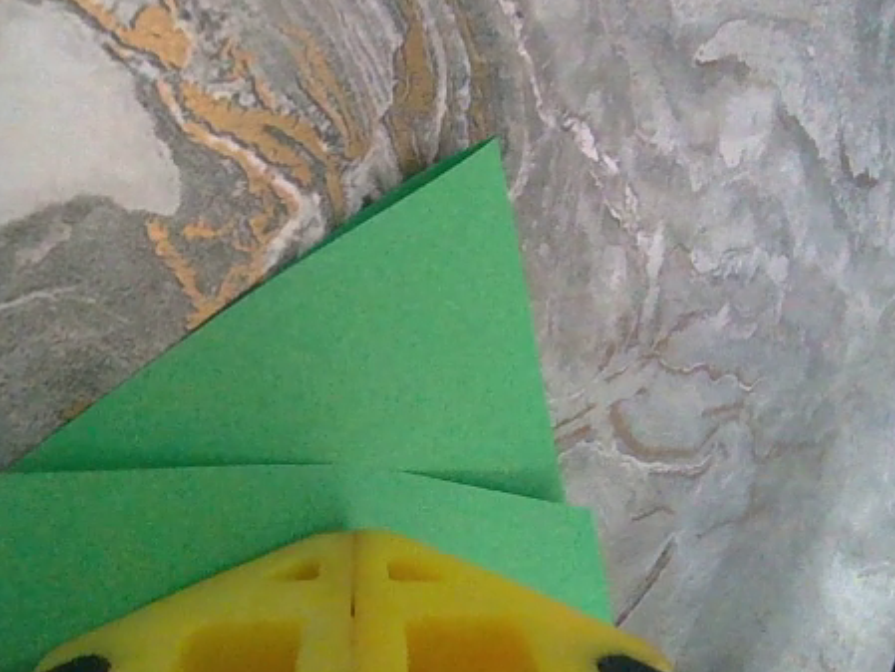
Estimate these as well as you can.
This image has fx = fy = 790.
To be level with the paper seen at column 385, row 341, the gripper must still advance 0.006 metres.
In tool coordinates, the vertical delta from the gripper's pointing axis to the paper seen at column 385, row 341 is 0.029 metres up.
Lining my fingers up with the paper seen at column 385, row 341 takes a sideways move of 0.004 metres right.
